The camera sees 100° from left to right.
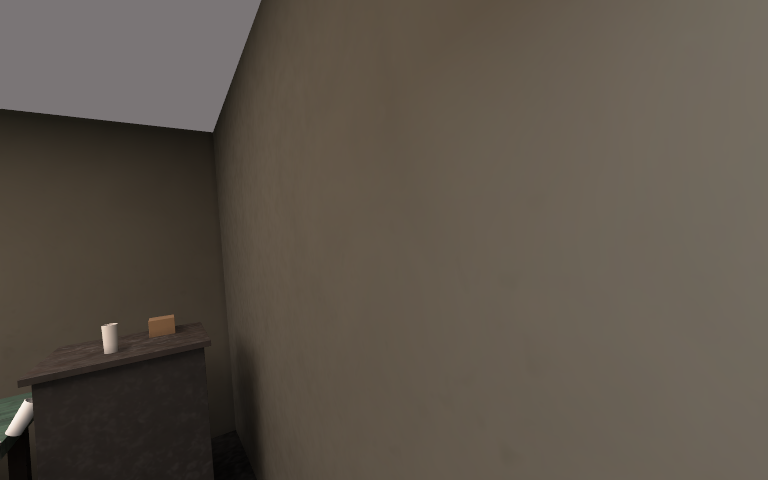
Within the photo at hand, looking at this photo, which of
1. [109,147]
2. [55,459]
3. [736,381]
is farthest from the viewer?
[109,147]

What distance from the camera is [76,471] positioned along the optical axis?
1.333 meters

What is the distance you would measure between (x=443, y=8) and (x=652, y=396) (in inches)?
22.60

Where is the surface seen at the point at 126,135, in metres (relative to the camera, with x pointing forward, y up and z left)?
(2.306, 0.745, 1.836)

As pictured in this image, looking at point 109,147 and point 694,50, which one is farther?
point 109,147

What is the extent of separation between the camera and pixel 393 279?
2.174ft

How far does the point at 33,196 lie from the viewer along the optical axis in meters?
2.028

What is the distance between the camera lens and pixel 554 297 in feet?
1.277

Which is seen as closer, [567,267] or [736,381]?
[736,381]

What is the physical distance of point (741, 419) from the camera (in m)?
0.267

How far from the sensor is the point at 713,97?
10.56 inches

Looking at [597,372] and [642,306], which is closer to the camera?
[642,306]

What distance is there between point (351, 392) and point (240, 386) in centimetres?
181.9

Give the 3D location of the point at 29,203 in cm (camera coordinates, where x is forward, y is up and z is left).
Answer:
(201.7, 22.8, 221.0)

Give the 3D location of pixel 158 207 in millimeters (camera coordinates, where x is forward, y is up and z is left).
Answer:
(2387, 240, 1664)

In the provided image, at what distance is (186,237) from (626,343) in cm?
277.7

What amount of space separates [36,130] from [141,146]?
1.752 ft

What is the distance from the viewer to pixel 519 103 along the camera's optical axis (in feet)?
1.347

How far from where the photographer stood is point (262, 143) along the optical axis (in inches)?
55.75

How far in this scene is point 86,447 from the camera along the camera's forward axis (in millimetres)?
1354

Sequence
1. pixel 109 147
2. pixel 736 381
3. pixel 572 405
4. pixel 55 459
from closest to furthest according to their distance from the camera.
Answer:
1. pixel 736 381
2. pixel 572 405
3. pixel 55 459
4. pixel 109 147

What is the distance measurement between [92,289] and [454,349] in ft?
8.626

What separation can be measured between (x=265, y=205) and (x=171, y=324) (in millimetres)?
994
